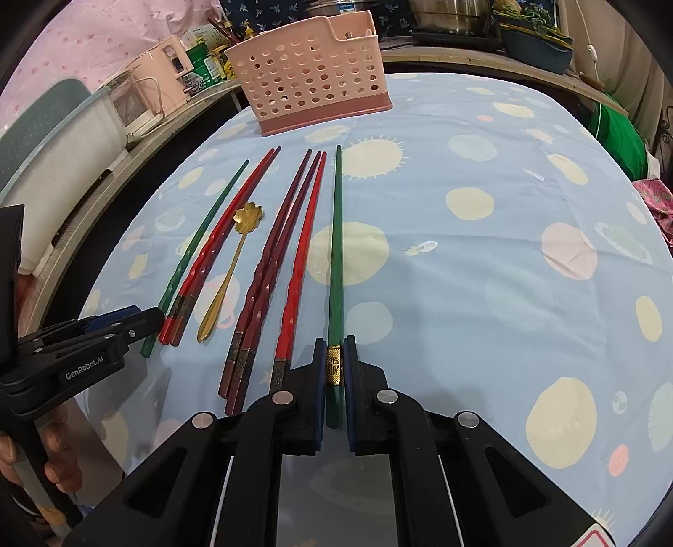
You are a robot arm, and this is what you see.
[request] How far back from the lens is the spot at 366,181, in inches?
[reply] 7.7 in.
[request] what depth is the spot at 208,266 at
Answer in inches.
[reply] 7.3 in.
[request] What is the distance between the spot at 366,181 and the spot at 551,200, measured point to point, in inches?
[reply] 5.9 in.
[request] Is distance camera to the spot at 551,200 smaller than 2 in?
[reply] No.
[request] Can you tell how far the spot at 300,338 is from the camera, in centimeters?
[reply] 13.6 cm.
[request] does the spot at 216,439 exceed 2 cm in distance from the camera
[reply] Yes.
